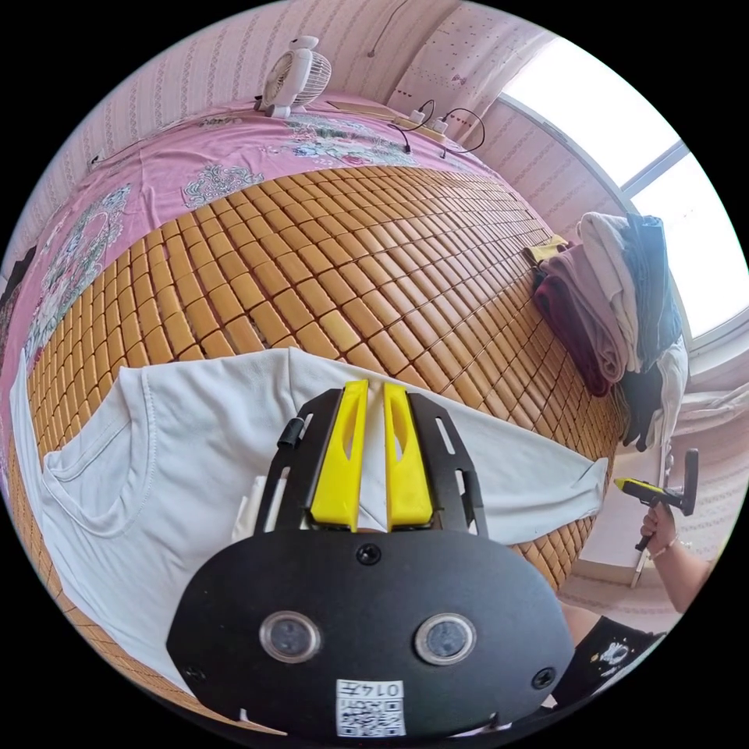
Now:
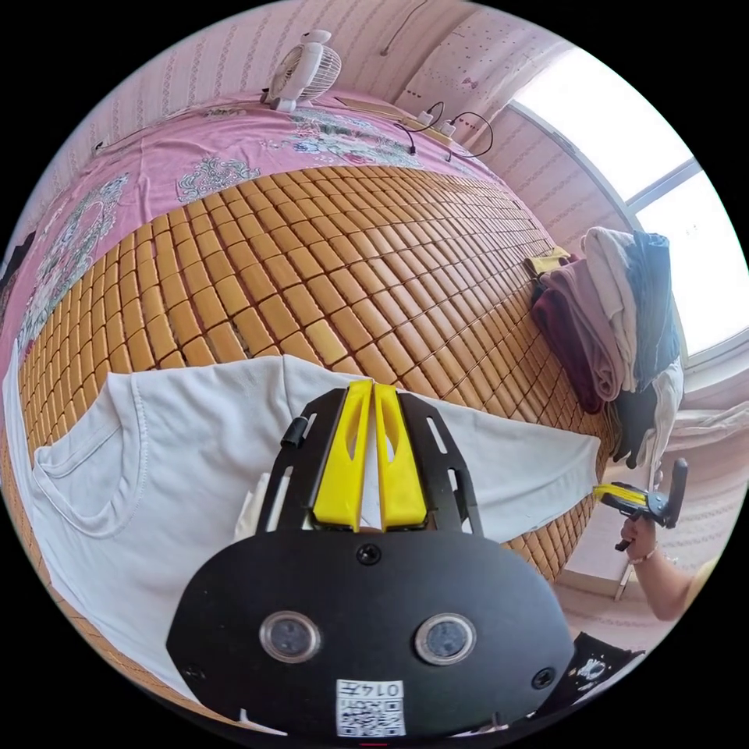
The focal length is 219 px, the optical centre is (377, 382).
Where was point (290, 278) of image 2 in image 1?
[302, 274]
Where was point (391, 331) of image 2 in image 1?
[400, 319]
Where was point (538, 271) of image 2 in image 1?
[538, 259]
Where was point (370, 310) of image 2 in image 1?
[379, 300]
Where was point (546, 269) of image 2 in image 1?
[545, 257]
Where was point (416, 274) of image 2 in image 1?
[420, 265]
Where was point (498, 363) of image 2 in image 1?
[504, 348]
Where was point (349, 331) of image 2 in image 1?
[360, 319]
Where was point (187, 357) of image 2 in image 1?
[206, 350]
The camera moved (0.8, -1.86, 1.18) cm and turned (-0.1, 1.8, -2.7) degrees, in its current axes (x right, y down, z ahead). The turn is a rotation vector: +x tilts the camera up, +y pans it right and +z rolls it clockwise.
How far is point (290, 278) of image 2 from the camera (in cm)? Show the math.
In image 1: (302, 274)
Lens distortion: too large to triangulate
Depth by eye ≈ 23.8 cm
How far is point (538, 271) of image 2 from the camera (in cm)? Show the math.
In image 1: (538, 259)
Lens distortion: too large to triangulate
Depth by eye ≈ 45.5 cm
